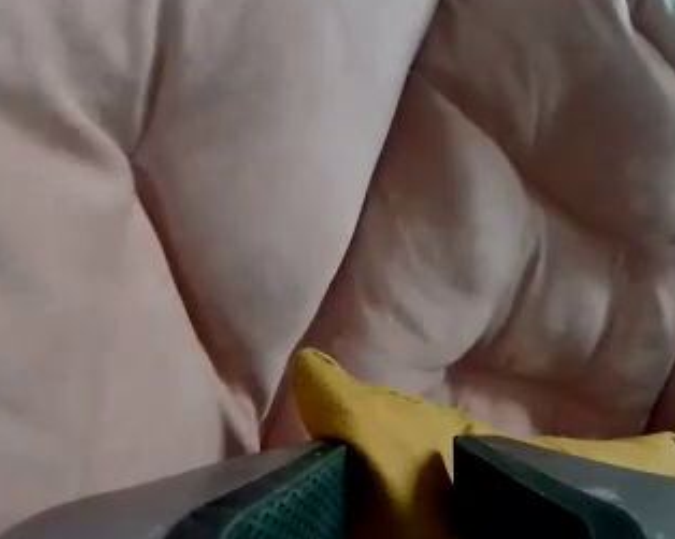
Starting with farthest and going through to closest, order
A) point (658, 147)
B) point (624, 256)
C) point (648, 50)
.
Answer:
1. point (624, 256)
2. point (658, 147)
3. point (648, 50)

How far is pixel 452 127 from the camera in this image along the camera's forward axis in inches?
6.57

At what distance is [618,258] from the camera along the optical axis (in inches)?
7.43

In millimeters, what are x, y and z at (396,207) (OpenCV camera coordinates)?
(32, -35, 176)

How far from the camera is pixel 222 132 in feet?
0.38

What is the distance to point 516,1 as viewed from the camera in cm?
13.0

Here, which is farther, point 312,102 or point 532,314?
point 532,314

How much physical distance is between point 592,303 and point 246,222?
0.23 meters

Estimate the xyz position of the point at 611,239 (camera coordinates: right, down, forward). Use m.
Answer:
(0.197, -0.024, 0.184)

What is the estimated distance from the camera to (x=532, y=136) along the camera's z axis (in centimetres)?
16.2

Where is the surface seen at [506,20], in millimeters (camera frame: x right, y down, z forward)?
(84, -138, 136)

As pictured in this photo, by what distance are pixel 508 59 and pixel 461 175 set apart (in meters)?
0.07

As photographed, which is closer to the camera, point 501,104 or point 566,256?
point 501,104

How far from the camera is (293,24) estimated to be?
4.23 inches

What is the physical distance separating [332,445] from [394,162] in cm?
14.4

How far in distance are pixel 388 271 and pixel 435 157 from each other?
0.229 feet

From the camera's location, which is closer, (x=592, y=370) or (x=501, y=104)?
(x=501, y=104)

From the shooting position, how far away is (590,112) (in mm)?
146

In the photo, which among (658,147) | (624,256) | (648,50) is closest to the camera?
(648,50)

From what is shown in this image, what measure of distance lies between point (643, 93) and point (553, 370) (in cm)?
20.4

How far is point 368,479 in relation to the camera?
0.08 m

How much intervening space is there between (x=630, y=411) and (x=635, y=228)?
0.17 meters

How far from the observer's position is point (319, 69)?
4.85 inches
